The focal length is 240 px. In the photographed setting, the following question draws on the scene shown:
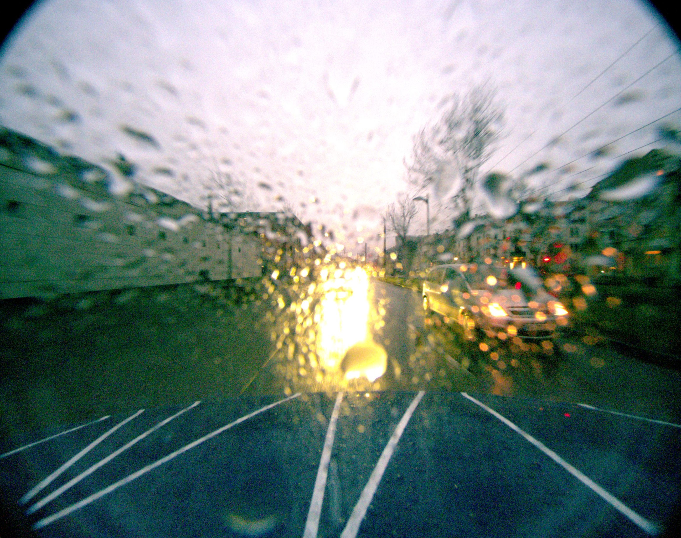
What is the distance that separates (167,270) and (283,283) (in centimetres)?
918

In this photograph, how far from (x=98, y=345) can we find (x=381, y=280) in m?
26.4

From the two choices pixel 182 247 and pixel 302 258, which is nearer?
pixel 182 247

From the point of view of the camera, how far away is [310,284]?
25.0 metres

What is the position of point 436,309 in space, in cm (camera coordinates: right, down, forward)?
(260, 103, 656)

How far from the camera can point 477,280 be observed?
6611 mm

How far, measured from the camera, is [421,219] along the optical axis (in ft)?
68.8

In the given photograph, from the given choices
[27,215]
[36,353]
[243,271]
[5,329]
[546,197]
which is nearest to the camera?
[36,353]

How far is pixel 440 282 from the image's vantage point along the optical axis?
6464 mm

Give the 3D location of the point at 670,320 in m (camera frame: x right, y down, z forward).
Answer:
(8.44, 1.25, 6.15)

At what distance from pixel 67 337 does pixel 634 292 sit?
23218 millimetres

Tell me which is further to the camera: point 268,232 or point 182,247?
point 268,232

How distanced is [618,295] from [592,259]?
116ft

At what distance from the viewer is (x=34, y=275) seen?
9.42 metres

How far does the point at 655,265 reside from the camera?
2904 centimetres

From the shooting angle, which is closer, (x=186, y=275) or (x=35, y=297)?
(x=35, y=297)

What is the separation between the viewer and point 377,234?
3358 centimetres

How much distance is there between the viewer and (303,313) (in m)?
9.01

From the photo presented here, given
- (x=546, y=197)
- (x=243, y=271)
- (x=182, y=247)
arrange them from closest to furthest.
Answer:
(x=182, y=247) → (x=546, y=197) → (x=243, y=271)

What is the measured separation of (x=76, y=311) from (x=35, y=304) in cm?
277

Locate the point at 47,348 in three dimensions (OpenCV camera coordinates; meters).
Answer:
(-5.88, 1.54, 4.78)

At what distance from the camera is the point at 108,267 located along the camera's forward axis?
12.3 m

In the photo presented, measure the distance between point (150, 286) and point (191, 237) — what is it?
18.1 ft
